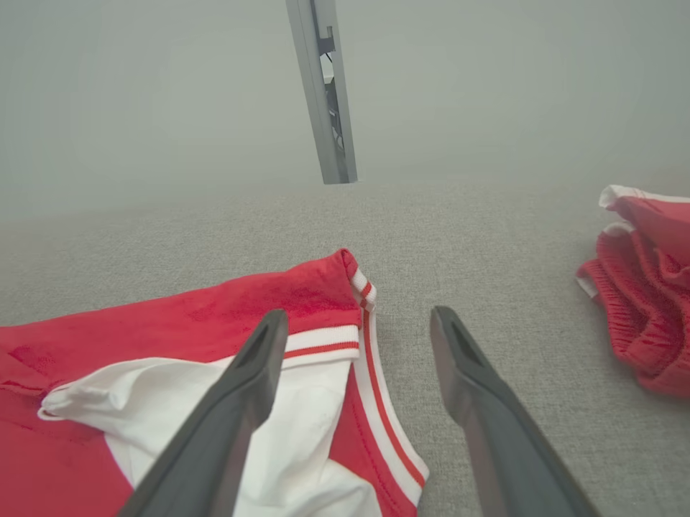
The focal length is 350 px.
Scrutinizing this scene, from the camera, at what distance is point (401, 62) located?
605 millimetres

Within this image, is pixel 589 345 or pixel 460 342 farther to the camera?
pixel 589 345

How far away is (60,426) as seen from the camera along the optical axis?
18.0 centimetres

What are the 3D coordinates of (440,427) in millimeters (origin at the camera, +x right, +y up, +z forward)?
(46, -82, 163)

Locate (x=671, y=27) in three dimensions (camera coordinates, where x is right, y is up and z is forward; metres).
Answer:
(0.487, 0.346, 0.517)

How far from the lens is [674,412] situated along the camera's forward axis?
15.2 centimetres

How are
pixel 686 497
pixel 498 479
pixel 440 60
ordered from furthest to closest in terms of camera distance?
pixel 440 60, pixel 686 497, pixel 498 479

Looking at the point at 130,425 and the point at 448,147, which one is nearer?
the point at 130,425

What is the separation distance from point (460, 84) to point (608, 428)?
59.0cm

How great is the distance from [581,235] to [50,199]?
1.038m

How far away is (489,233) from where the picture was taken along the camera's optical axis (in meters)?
0.287

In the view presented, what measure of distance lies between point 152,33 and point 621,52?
0.757 metres

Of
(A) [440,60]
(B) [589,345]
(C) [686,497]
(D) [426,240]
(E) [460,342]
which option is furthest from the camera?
(A) [440,60]

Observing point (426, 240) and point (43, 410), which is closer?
point (43, 410)

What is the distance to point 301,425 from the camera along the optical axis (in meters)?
0.138

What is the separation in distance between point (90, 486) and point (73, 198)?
0.874 metres

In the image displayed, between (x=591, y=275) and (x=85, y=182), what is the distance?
37.28 inches

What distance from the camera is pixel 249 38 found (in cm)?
61.2

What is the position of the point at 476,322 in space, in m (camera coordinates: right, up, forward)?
(0.079, -0.039, 0.210)

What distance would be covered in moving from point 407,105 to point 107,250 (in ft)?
1.695

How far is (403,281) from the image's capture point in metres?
0.249

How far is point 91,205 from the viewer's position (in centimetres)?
82.8

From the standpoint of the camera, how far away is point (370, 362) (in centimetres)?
18.9
